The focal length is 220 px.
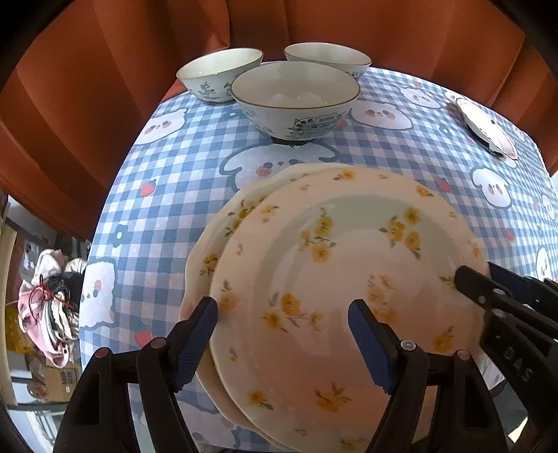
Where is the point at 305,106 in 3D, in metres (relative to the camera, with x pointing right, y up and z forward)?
(0.026, 0.150, 0.198)

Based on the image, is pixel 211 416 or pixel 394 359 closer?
pixel 394 359

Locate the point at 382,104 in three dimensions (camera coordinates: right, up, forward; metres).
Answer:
(0.158, 0.219, 0.258)

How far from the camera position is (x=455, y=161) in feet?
0.699

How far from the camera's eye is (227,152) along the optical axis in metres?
0.221

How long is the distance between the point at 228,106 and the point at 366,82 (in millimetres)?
254

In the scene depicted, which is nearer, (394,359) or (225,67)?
(394,359)

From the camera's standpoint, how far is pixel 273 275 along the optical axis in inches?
4.51

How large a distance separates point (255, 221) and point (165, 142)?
0.226 metres

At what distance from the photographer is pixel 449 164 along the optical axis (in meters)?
0.210

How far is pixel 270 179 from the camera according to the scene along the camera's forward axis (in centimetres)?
15.6

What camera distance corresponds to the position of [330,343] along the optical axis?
0.114 metres

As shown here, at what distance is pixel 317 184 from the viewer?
13.0 cm

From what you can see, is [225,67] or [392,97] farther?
[392,97]

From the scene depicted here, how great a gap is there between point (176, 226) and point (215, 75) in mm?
185

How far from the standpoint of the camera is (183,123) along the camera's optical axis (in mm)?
253

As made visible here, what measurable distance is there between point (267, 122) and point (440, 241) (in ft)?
0.547

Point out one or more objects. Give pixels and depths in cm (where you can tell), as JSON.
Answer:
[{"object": "orange curtain", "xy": [104, 104]}, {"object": "top plate", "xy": [341, 279], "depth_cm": 12.9}, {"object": "small pink-patterned plate", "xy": [488, 129]}]
